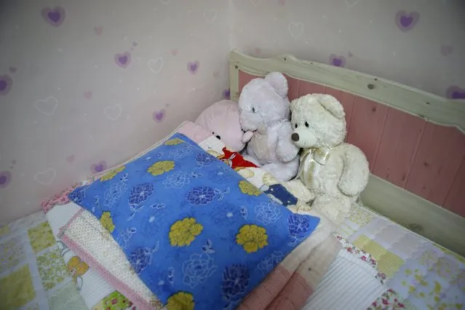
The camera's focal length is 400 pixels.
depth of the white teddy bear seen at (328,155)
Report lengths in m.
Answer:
1.091m from the camera.
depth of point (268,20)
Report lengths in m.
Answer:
1.259m from the camera.
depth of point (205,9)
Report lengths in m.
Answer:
1.301m from the camera.
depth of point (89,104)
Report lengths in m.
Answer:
1.166m from the camera.
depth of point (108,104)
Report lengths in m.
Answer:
1.204m from the camera.
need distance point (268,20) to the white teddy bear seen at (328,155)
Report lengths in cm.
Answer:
~47.9cm
